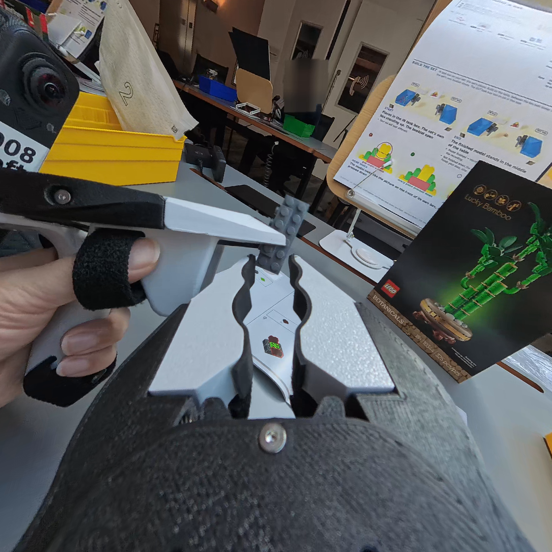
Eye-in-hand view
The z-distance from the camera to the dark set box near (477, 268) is 31.4 centimeters.
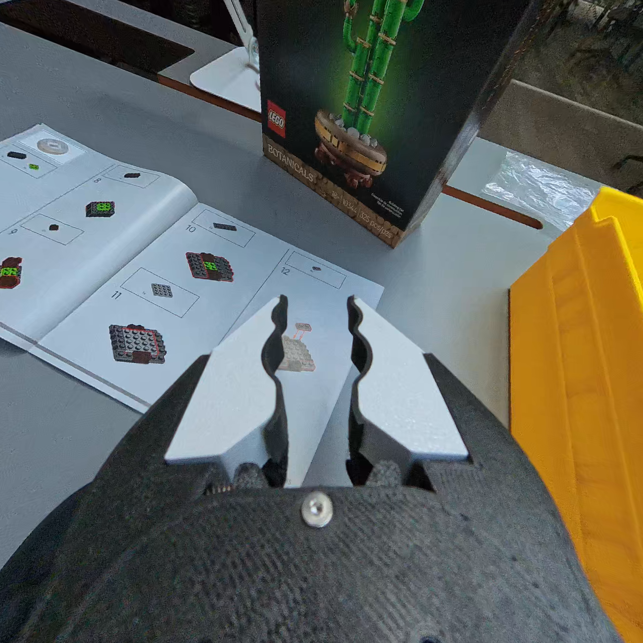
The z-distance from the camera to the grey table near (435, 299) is 25.3 centimeters.
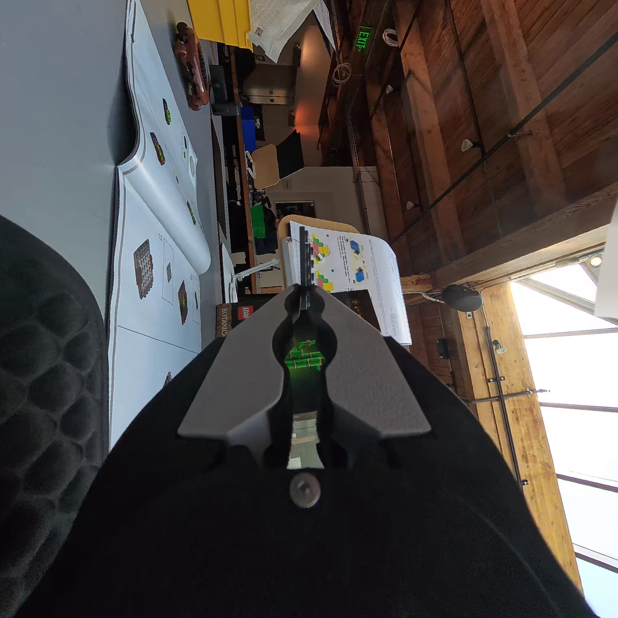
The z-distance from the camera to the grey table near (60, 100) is 12.0 centimeters.
